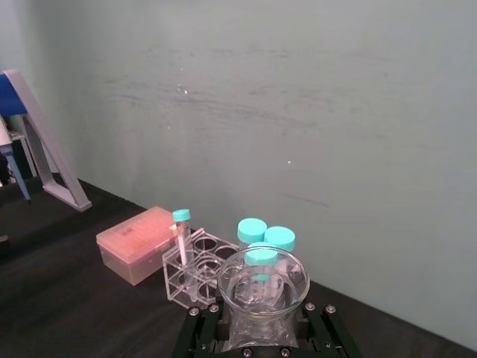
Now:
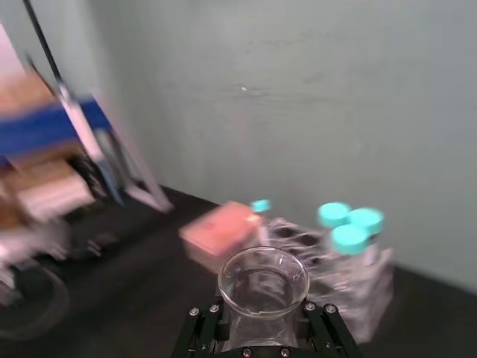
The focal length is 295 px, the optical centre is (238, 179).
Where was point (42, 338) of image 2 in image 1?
out of view
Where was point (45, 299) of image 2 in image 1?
out of view
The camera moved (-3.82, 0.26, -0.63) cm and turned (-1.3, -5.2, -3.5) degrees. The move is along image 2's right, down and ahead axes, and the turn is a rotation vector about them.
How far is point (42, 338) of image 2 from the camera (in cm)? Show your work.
Match in image 1: out of view, so can't triangulate
Depth ≈ 35.6 cm
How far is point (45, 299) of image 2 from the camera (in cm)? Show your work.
Match in image 1: out of view, so can't triangulate
Depth ≈ 40.2 cm
